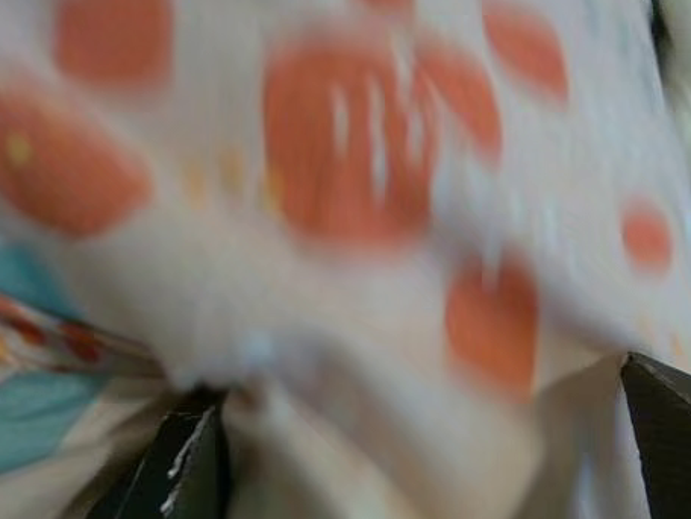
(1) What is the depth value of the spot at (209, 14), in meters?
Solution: 0.101m
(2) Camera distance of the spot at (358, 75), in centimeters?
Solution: 10.5cm
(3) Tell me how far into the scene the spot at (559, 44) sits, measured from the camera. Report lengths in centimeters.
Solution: 14.3cm
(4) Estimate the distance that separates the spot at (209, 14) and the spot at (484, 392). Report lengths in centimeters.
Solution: 7.6cm
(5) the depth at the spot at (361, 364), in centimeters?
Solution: 9.2cm
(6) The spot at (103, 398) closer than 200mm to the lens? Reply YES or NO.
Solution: YES
